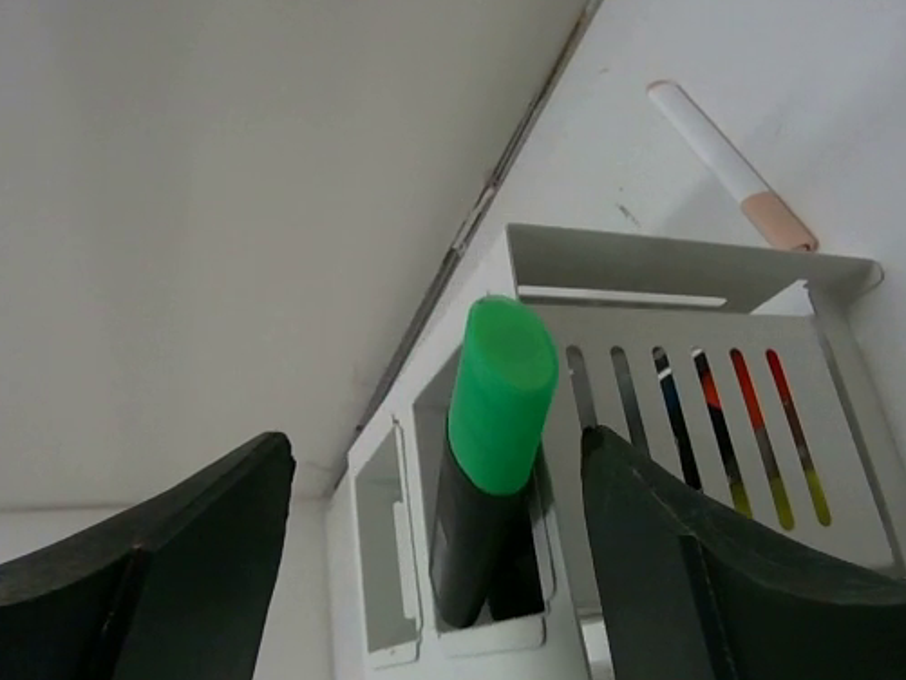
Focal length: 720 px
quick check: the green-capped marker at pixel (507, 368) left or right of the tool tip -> Right!
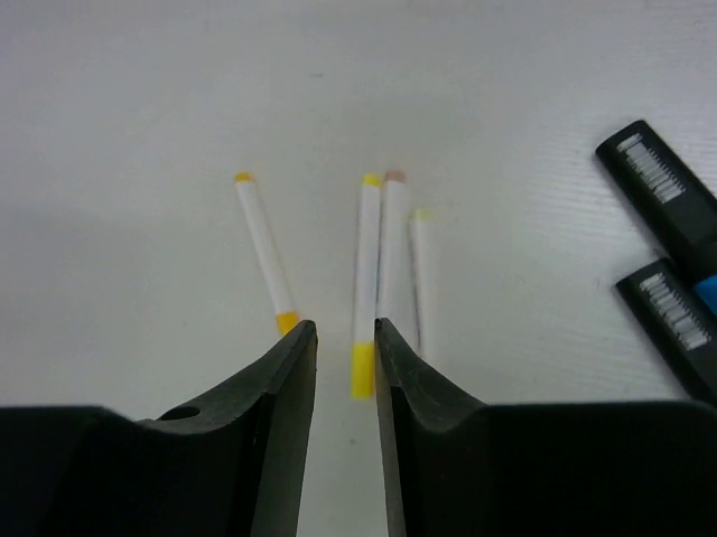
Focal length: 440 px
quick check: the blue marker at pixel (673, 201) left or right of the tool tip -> Right!
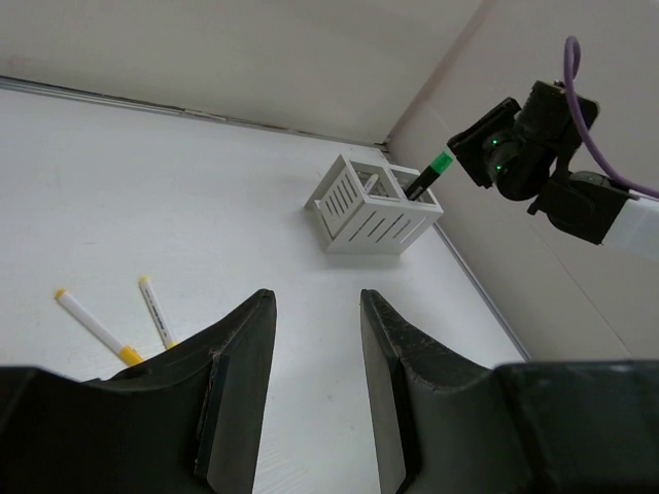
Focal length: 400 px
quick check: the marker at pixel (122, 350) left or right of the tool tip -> Left!
